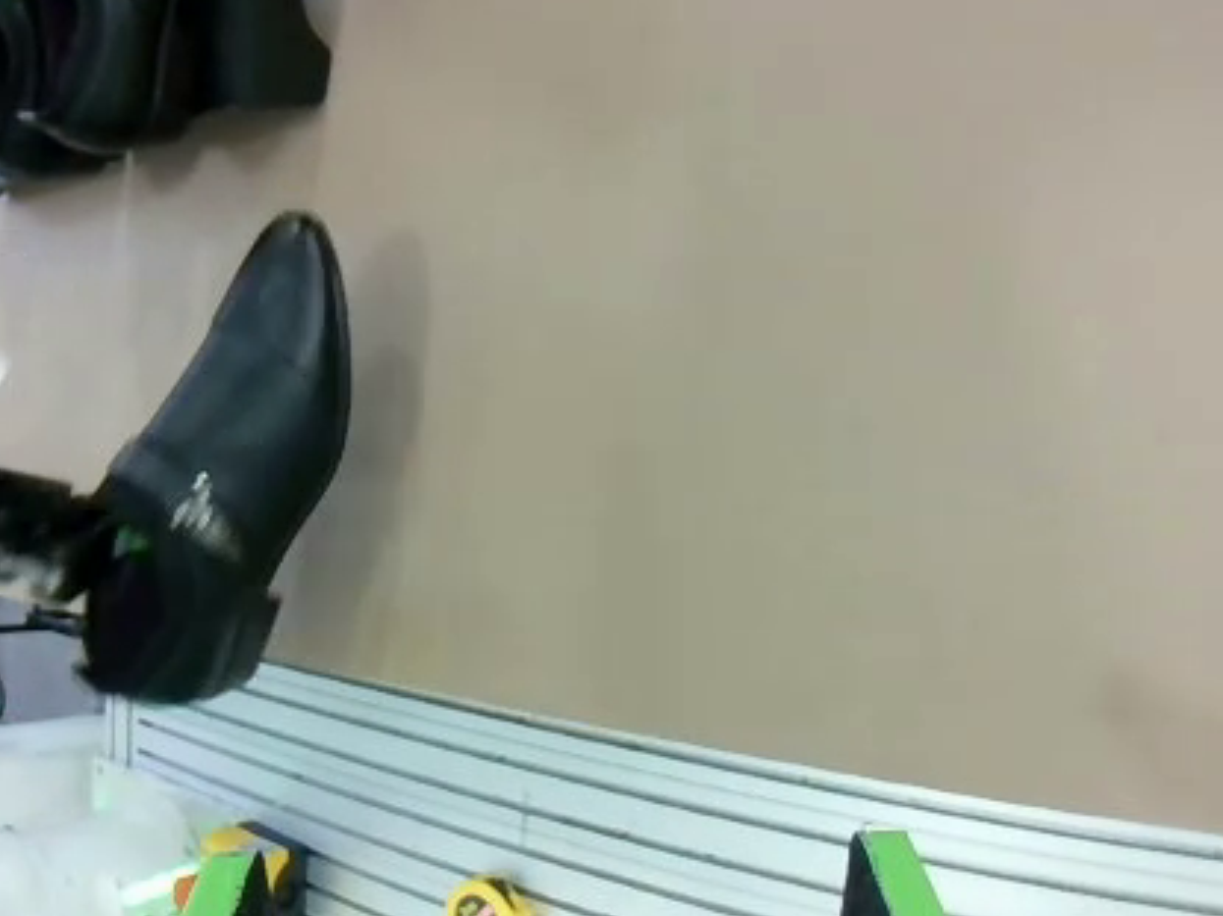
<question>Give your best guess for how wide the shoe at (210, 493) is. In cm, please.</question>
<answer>I'd say 10.0 cm.</answer>
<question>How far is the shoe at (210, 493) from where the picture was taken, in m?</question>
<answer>I'd say 0.515 m.</answer>
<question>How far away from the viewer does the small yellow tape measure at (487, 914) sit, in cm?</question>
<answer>71.3 cm or so.</answer>
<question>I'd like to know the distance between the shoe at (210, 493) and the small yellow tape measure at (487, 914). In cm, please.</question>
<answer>Roughly 36.6 cm in a straight line.</answer>
